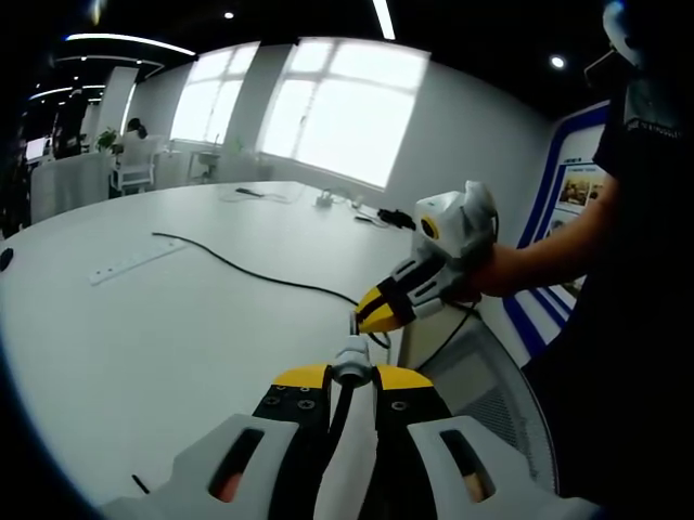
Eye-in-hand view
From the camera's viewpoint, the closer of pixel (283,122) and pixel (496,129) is pixel (496,129).
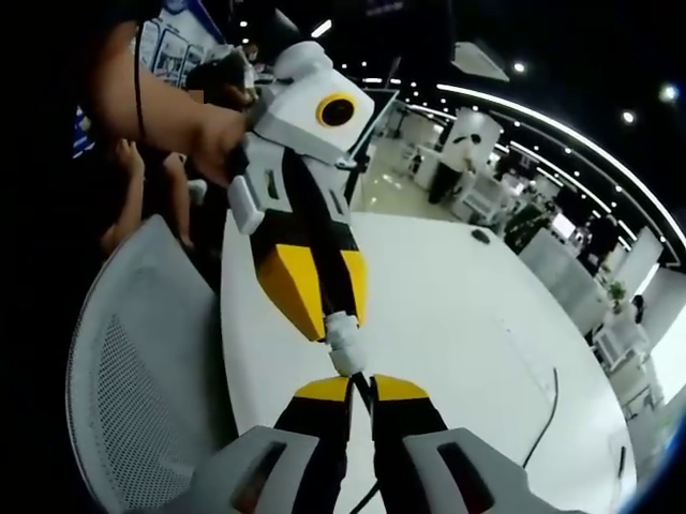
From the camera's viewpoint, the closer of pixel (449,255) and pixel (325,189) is pixel (325,189).
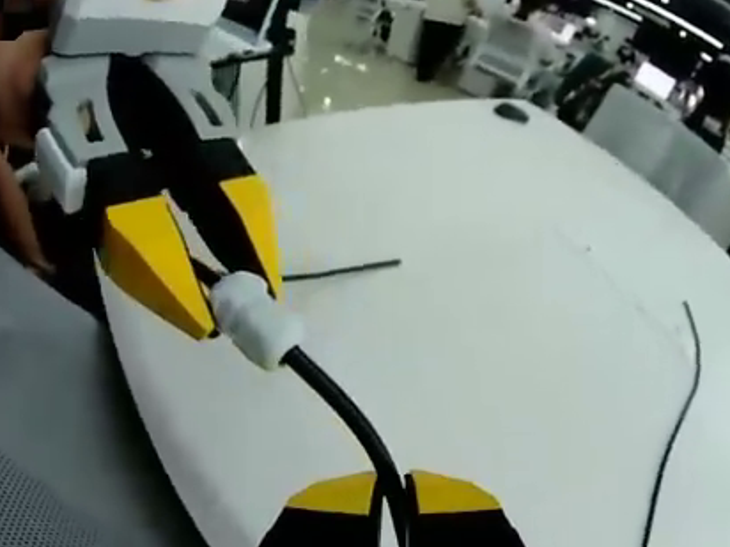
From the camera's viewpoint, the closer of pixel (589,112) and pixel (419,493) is pixel (419,493).
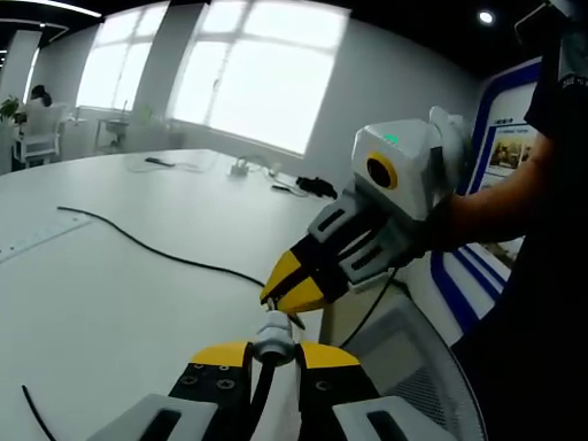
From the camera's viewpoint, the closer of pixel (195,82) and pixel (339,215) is pixel (339,215).
